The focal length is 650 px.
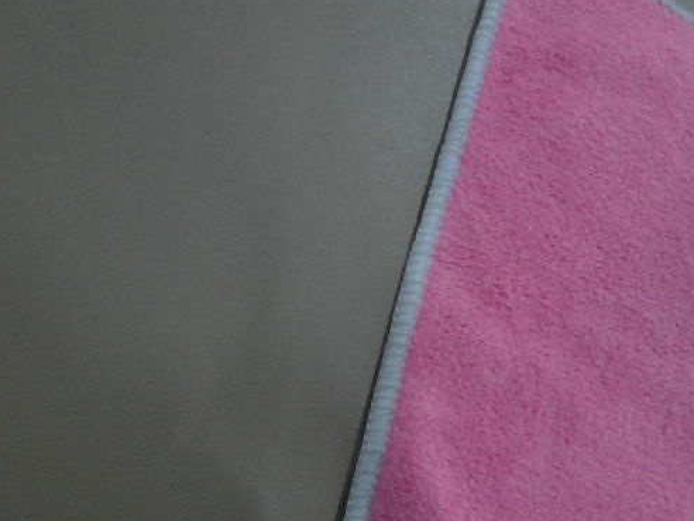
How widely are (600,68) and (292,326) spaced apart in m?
0.14

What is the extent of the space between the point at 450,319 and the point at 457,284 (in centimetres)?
1.1

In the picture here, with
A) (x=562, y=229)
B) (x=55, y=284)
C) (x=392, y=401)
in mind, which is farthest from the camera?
(x=562, y=229)

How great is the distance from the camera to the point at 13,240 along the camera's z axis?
0.488 feet

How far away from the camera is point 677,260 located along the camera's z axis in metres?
0.22

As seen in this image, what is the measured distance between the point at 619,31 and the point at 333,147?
4.52 inches

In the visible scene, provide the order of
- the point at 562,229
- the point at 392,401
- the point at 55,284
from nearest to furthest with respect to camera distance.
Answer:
the point at 55,284
the point at 392,401
the point at 562,229

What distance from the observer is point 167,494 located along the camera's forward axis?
0.499ft

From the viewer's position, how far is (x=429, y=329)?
0.18m

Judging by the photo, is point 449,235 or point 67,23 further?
point 449,235

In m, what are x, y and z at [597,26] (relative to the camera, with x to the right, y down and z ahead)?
(0.084, -0.078, 0.221)

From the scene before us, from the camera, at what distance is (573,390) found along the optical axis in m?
0.19

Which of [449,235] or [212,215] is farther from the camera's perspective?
[449,235]

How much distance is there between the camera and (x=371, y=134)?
0.610ft

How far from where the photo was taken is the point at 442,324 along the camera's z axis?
183 mm

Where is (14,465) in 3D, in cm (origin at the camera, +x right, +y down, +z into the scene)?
(-7.3, 4.5, 14.2)

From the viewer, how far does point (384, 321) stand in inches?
7.04

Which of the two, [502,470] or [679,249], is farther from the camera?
[679,249]

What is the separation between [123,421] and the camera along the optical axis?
151 mm

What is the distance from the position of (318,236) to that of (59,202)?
0.06 metres

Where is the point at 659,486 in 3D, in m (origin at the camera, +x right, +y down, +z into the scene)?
(0.097, 0.070, 0.200)

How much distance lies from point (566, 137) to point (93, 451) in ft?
0.53

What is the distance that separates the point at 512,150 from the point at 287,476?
116 mm
